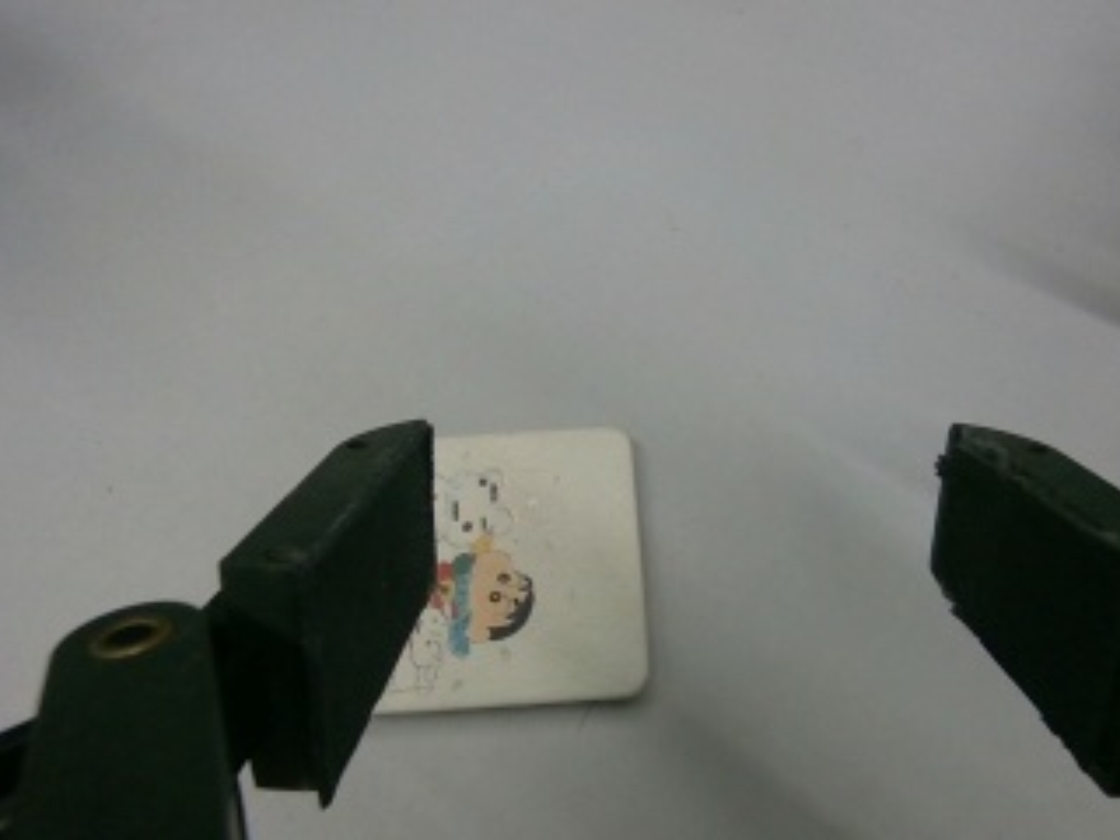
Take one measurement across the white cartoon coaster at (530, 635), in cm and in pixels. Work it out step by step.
Actual size ≈ 5.6 cm
Edge pixels: (497, 435), (515, 704)
Size in pixels = √((515 − 497)² + (704 − 435)²) = 270 px
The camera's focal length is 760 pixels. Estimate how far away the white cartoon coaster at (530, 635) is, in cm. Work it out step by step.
Depth = focal length × actual size / size in pixels = 760 × 5.6 / 270 = 15.8 cm
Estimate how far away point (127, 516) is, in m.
0.17
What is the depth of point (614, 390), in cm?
18.1
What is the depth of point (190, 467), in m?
0.17
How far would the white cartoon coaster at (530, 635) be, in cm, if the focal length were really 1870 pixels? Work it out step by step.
Depth = focal length × actual size / size in pixels = 1870 × 5.6 / 270 = 38.8 cm
